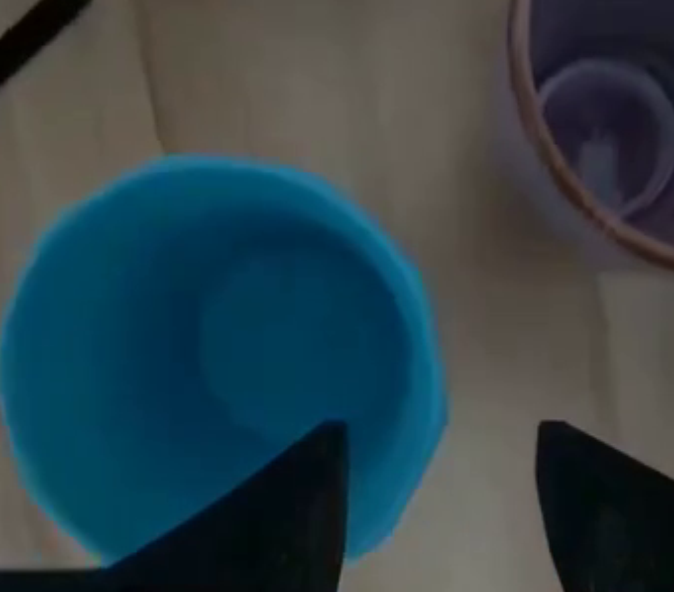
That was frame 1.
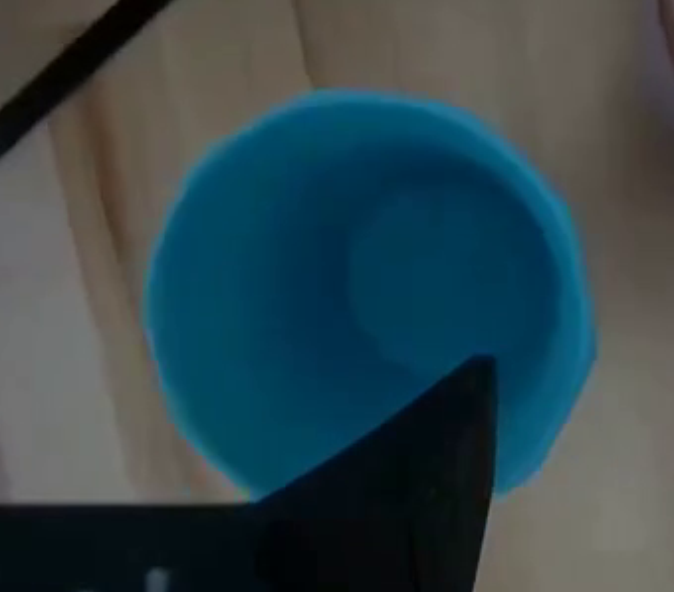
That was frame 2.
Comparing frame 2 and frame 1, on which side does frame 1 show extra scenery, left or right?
right
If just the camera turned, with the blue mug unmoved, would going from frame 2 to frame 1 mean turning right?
yes
